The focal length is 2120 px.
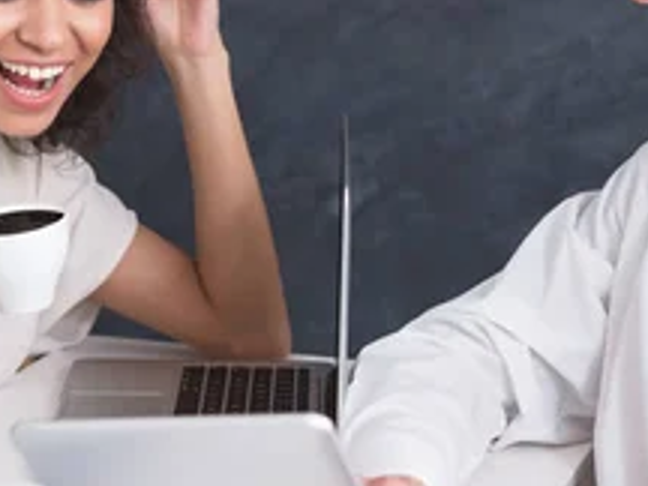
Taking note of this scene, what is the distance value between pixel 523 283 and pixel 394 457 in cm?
28

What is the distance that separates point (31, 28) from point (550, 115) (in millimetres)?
1238

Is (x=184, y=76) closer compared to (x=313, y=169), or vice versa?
(x=184, y=76)

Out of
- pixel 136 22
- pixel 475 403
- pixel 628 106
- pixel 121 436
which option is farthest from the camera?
pixel 628 106

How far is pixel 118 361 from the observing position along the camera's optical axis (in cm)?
210

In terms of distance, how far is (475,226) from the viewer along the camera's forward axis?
120 inches

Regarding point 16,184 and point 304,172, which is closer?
point 16,184

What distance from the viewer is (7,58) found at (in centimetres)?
190

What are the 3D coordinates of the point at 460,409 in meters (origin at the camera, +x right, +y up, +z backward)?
(0.11, -0.14, -1.78)

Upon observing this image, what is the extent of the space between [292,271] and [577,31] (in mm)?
559

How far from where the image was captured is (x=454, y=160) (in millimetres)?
3044

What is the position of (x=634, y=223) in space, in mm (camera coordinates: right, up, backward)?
(269, 17, -1853)

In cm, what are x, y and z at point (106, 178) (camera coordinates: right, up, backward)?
(-33, 10, -321)

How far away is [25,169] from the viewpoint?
208 centimetres

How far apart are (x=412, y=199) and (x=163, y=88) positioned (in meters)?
0.42

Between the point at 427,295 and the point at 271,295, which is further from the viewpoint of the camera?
the point at 427,295

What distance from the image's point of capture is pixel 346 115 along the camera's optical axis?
3.06 m

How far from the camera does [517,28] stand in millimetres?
2967

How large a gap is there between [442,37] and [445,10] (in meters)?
0.04

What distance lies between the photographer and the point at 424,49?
9.89ft

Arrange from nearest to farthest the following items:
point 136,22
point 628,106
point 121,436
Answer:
1. point 121,436
2. point 136,22
3. point 628,106

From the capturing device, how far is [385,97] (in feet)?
10.0

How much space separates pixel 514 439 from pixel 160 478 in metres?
0.59
